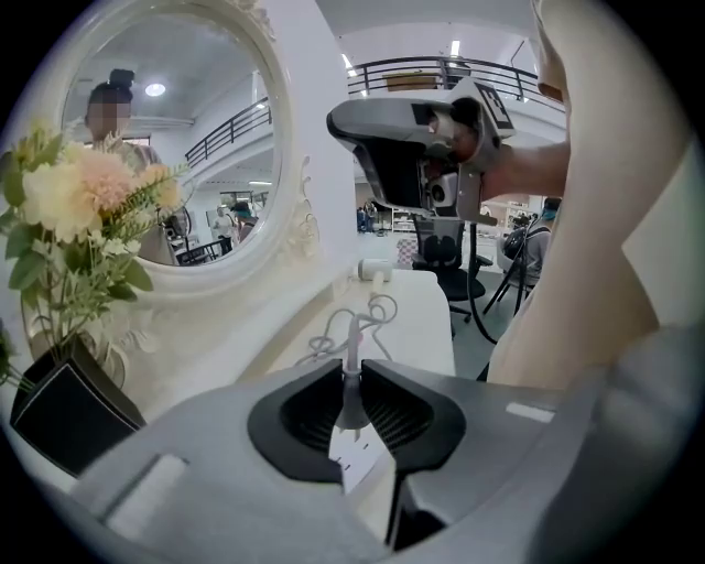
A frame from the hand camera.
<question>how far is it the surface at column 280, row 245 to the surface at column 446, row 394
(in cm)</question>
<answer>Estimated: 44.5 centimeters.</answer>
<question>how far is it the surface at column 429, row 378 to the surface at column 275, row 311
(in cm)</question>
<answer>Estimated: 29.6 centimeters.</answer>
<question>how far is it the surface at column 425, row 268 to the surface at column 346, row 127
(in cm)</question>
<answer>Estimated: 172.8 centimeters.</answer>
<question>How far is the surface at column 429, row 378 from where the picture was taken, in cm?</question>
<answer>About 6.7 centimeters.</answer>
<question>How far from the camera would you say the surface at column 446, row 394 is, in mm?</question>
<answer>52 millimeters from the camera.</answer>
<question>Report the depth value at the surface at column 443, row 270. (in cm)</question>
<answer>Depth: 161.0 centimeters.</answer>
